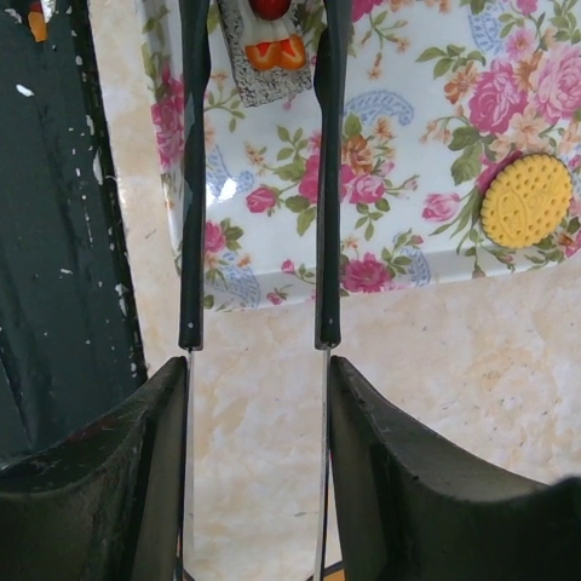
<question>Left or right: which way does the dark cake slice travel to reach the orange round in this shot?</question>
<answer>right</answer>
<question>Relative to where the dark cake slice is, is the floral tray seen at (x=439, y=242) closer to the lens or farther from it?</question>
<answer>farther</answer>
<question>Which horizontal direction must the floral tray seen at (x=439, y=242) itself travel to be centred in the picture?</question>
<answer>left</answer>
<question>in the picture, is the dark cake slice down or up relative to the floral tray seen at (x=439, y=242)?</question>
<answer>up</answer>
